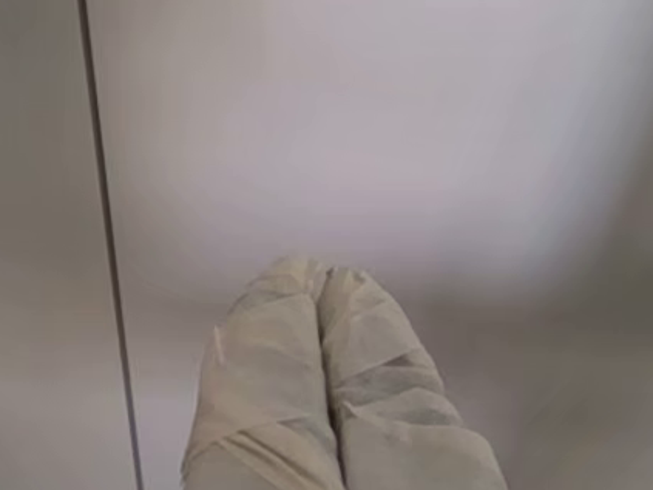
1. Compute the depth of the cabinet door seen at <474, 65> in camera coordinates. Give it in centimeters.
I'd say 53.3 centimeters.
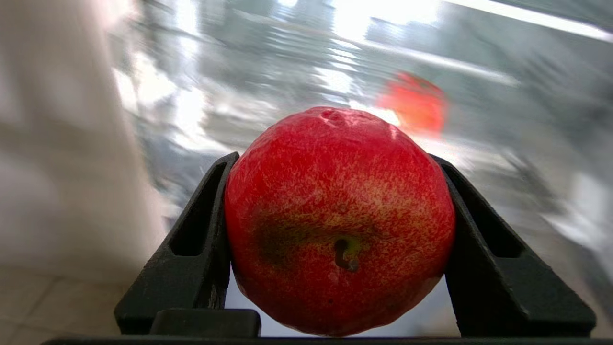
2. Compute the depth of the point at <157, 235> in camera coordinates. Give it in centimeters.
I'd say 77.9 centimeters.
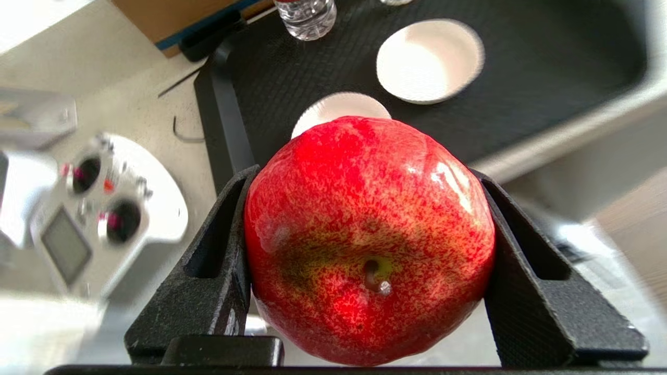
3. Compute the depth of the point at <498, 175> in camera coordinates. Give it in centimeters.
I'd say 30.6 centimeters.
